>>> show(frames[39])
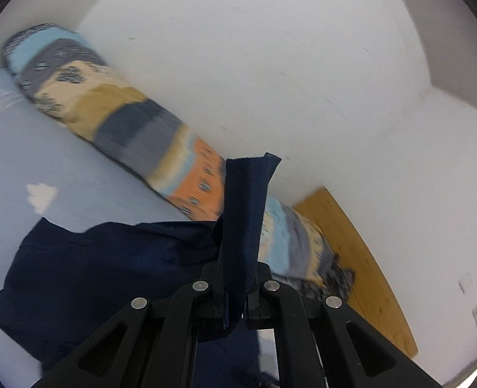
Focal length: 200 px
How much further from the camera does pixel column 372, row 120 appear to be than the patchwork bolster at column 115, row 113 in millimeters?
707 mm
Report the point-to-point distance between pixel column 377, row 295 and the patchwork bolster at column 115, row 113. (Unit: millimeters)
1411 mm
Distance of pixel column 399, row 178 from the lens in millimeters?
1073 mm
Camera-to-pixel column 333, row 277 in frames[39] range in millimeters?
886 mm
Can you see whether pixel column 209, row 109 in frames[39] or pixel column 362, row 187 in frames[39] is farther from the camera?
Pixel column 362, row 187 in frames[39]
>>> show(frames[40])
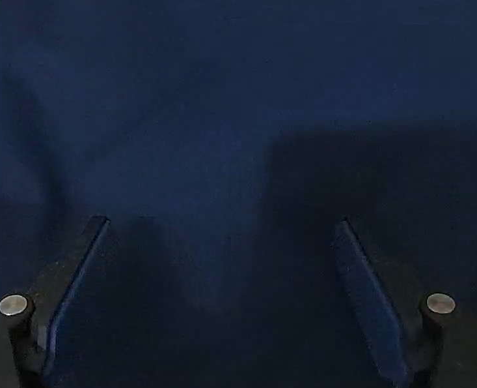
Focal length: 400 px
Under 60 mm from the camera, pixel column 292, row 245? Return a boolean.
False
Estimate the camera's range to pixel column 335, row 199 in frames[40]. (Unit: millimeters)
137 mm
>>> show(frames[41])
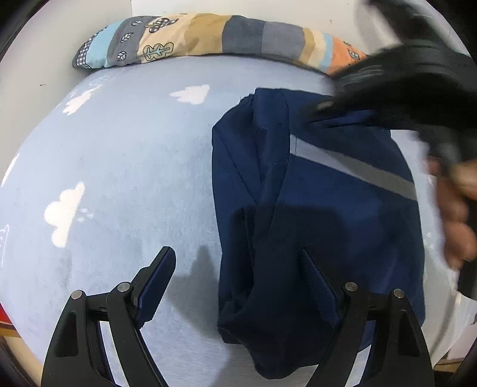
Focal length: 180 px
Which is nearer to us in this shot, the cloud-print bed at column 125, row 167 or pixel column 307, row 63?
The cloud-print bed at column 125, row 167
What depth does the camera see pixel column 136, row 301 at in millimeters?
62 mm
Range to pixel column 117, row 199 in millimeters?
187 mm
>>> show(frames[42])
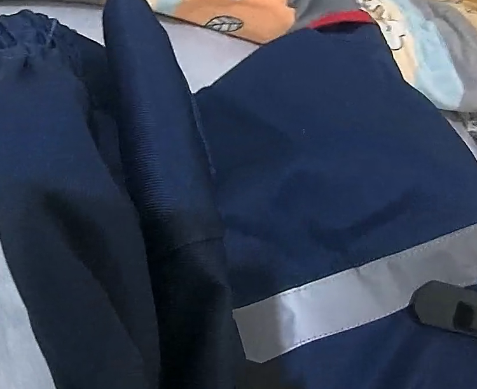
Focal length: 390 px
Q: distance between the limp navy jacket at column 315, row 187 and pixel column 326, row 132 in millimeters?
35 mm
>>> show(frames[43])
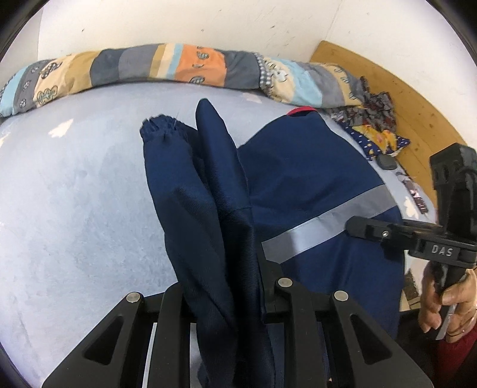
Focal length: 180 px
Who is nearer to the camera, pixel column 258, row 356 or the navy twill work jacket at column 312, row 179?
Pixel column 258, row 356
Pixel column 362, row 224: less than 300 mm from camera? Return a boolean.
True
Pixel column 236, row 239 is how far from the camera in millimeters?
91 mm
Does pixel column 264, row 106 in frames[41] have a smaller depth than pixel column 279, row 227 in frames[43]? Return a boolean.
False
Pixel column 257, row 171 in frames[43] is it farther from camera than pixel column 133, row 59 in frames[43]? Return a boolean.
False
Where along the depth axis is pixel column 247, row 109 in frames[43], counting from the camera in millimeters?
506 mm
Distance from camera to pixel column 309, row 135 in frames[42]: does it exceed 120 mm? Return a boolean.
True
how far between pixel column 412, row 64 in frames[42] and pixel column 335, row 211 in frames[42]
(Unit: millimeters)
617 mm
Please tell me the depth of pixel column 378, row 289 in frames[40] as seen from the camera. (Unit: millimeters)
86 mm
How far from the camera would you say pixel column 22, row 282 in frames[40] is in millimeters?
124 mm
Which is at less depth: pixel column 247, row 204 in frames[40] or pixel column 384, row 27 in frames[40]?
Pixel column 247, row 204 in frames[40]
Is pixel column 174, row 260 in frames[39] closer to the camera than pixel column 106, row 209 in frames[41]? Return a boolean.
False
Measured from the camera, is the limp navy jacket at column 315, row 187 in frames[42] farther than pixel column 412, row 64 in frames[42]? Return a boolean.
False
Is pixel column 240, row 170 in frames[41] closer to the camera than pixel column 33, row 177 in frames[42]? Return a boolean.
False
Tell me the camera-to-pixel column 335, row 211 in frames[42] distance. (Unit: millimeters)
186 mm
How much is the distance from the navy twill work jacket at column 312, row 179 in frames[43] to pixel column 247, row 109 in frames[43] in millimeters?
413 mm
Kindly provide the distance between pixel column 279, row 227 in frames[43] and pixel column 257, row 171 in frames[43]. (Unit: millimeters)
65 mm
